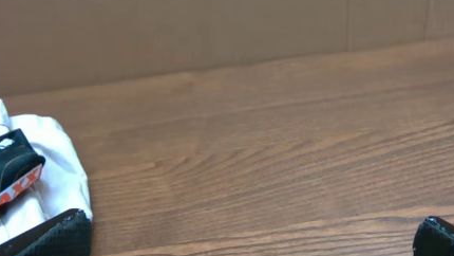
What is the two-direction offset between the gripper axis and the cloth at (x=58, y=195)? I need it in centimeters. Shift 19.2 cm left and 15.1 cm down.
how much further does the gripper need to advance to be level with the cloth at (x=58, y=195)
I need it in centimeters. About 19.1 cm.
